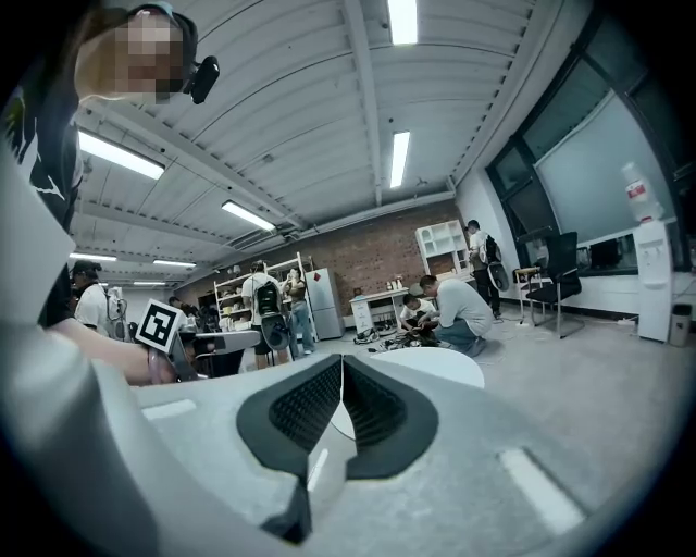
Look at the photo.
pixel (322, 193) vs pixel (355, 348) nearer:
Pixel (355, 348)
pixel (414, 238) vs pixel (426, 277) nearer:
Pixel (426, 277)
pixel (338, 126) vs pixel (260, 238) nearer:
Pixel (338, 126)
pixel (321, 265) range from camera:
13.1 feet
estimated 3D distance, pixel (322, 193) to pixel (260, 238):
6.3 feet
